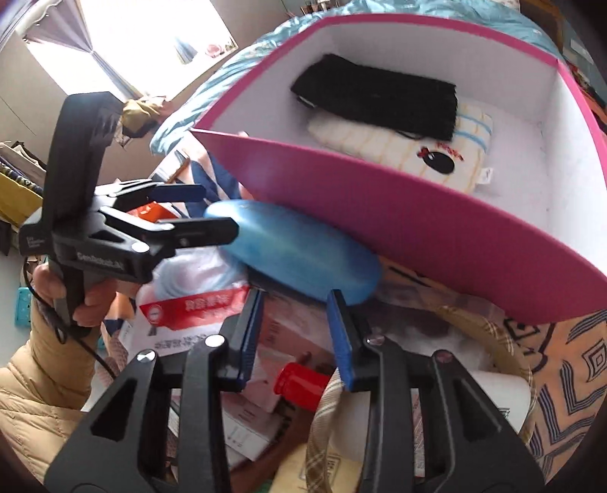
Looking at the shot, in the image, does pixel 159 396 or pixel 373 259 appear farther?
pixel 373 259

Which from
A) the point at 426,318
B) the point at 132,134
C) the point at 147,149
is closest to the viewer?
the point at 426,318

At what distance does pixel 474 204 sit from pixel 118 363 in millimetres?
259

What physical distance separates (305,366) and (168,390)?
95 millimetres

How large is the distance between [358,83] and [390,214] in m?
0.200

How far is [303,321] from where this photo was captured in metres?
0.147

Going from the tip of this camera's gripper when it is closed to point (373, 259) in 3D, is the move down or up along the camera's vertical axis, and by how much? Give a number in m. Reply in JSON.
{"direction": "up", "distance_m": 0.022}

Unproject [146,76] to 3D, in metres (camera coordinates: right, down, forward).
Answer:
(-1.371, -1.490, 1.451)

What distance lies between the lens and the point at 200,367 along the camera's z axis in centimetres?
6.1

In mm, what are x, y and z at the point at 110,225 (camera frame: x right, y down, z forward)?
(-116, -7, 115)

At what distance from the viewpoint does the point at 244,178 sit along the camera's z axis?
191 millimetres

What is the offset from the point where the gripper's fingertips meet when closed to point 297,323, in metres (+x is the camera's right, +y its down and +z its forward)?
(0.002, 0.020, 0.018)

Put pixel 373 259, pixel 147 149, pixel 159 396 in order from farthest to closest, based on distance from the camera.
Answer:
pixel 147 149 → pixel 373 259 → pixel 159 396

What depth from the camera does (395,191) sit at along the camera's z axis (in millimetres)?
85

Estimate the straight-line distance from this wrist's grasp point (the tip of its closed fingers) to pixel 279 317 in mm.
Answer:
31

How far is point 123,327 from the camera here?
14.3 cm

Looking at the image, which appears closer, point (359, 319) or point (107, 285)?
point (359, 319)

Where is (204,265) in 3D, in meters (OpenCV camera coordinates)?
(-0.074, 0.023, 0.182)

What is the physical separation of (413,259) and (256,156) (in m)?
0.117

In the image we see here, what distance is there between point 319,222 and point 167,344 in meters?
0.138

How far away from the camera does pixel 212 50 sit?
1.698 metres

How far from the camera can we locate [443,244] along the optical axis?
0.312 ft

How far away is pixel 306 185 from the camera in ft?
0.433

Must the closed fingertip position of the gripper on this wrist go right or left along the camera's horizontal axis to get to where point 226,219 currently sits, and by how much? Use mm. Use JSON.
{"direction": "left", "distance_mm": 43}

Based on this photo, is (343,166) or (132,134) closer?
(343,166)

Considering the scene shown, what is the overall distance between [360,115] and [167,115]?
1963 mm

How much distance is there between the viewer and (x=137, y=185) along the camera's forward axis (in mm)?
186
